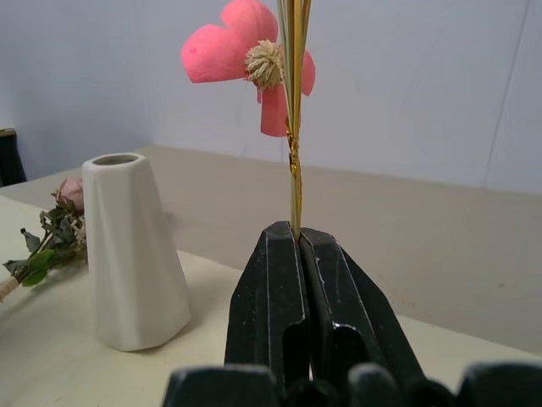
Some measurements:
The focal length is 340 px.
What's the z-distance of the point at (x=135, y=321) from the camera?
approximately 0.244 metres
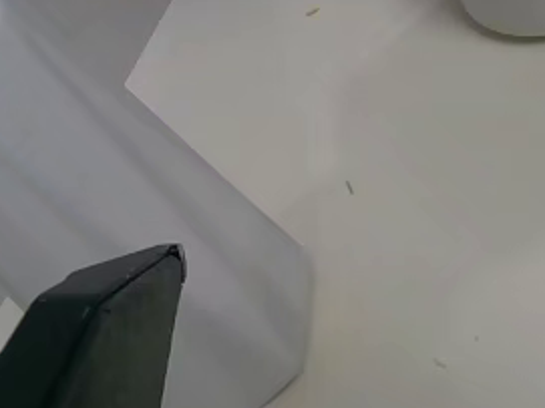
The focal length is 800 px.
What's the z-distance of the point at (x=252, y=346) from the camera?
approximately 0.248 metres
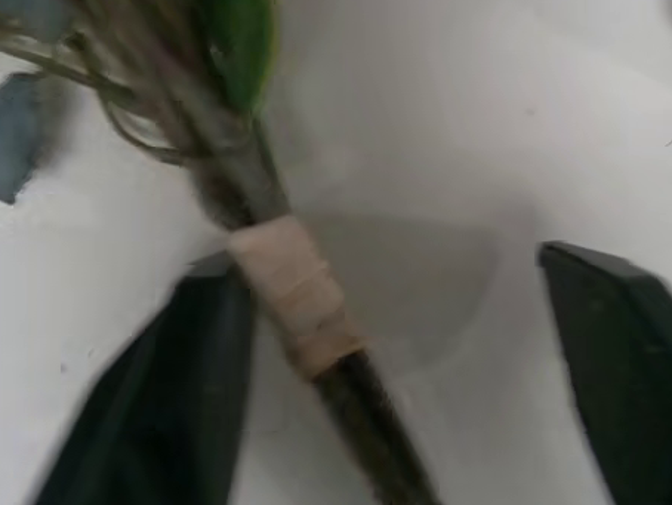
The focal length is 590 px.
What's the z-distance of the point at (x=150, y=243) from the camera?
approximately 0.113 metres
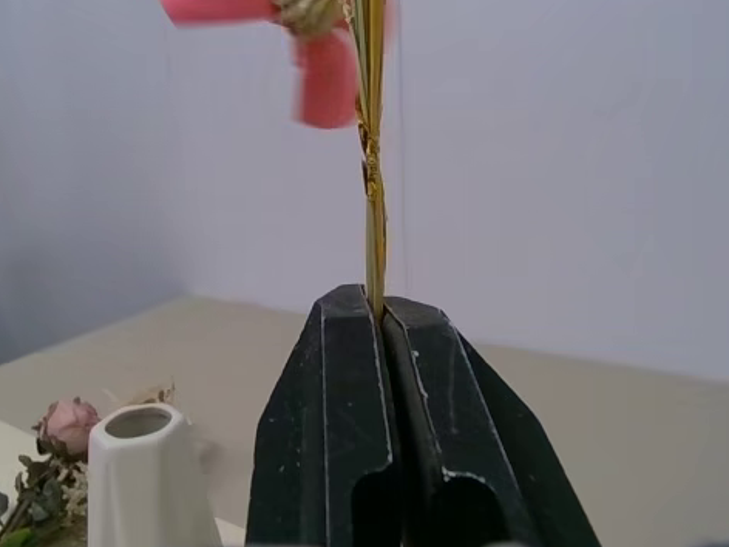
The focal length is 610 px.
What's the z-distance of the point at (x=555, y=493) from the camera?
approximately 0.062 metres
